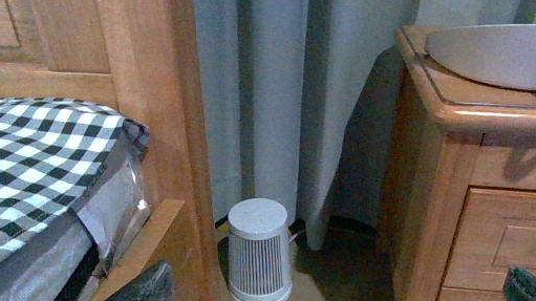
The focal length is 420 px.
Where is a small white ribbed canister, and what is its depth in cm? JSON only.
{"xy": [257, 267], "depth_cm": 81.6}
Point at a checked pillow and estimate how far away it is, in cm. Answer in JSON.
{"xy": [28, 166], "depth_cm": 28.9}
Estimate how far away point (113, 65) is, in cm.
36.5
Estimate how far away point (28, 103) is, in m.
0.35
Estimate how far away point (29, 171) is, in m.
0.28
